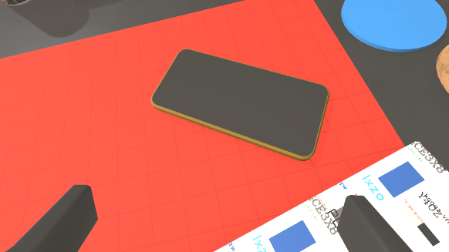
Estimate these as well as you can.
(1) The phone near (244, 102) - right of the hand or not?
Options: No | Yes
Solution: Yes
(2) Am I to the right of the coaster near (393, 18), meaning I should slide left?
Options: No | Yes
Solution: No
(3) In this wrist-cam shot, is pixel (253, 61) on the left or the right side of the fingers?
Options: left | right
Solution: right
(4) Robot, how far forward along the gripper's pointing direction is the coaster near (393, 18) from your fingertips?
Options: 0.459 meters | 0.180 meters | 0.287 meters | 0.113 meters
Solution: 0.180 meters
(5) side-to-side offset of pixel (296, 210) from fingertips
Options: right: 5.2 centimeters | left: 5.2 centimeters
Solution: right: 5.2 centimeters
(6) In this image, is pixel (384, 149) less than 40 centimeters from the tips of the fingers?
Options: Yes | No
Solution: Yes
